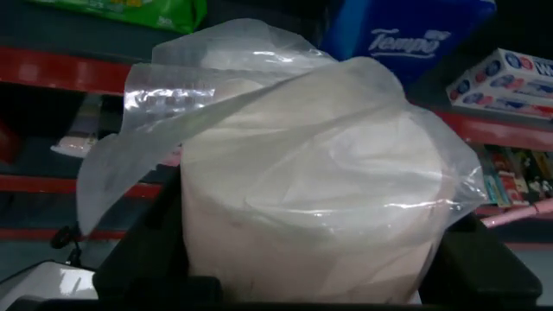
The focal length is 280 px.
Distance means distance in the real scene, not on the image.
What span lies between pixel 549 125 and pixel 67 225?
1.273 meters

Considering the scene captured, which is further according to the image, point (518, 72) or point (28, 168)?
point (28, 168)

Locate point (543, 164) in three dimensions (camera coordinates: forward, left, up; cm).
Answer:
(114.5, -110.0, -4.7)

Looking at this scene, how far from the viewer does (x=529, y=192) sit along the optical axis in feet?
3.382

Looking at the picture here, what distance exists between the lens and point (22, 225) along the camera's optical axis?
2.992 feet

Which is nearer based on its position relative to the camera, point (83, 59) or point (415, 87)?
point (83, 59)

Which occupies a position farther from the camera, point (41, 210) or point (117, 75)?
point (41, 210)

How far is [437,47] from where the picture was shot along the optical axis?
14.36 inches

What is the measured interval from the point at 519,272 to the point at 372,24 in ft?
1.062

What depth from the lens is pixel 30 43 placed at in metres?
0.314

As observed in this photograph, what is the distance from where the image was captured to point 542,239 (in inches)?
55.38

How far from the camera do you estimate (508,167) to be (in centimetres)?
105.2

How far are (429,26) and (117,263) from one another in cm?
39.0

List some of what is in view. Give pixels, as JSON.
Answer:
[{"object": "roll pack", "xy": [312, 199]}]

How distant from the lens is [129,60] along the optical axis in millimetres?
334

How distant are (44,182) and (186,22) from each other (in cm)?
57.4

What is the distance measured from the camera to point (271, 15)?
0.446m

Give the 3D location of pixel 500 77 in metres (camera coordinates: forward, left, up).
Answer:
(0.386, -0.312, 0.104)
